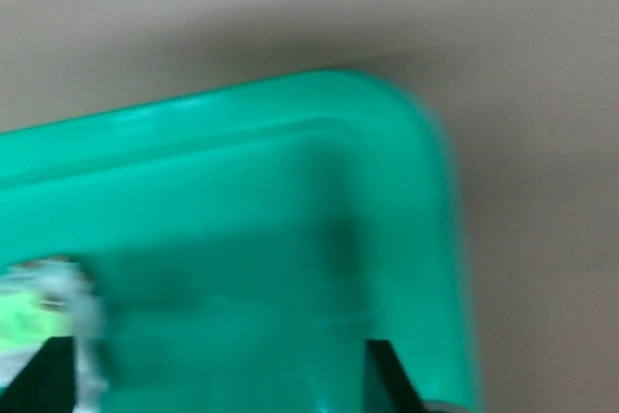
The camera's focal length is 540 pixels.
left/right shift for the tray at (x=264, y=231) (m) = right: 0.014
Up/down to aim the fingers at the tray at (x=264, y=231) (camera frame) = up
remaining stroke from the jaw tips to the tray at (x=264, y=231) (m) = 0.043
